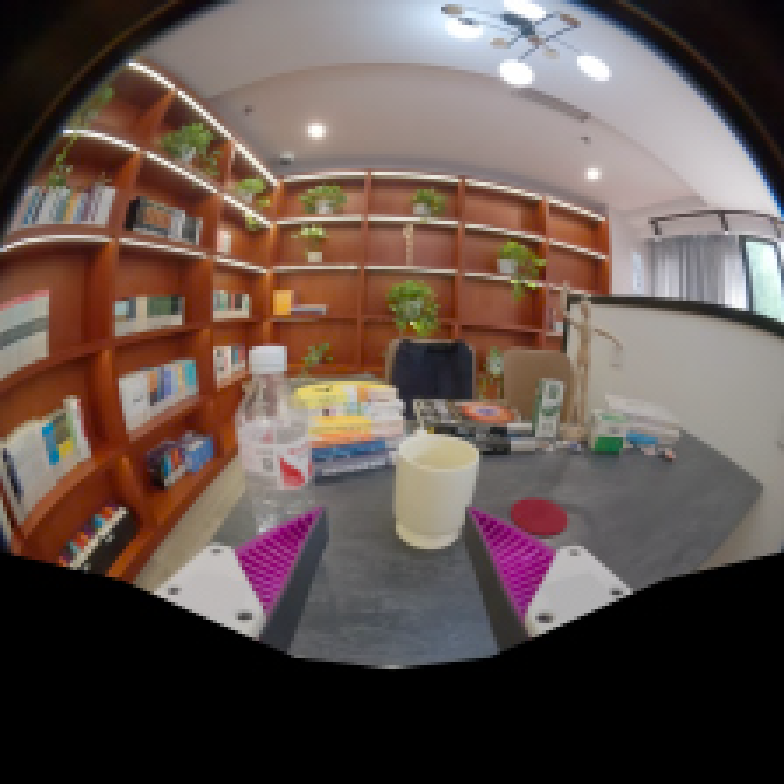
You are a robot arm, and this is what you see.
Sorting items by how far they are from the camera, farthest first, does the potted plant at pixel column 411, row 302 come after the cream-coloured cup?
=> no
If a depth image from this camera shows near things brighter, would the potted plant appear darker than the cream-coloured cup?
=> yes
Moving your eyes upward from the bottom of the picture, which do you hit first: the potted plant or the cream-coloured cup?
=> the cream-coloured cup
Treating the image as a 2D array with row 0 at the bottom, is the potted plant in a lower-numbered row than the cream-coloured cup?
=> no
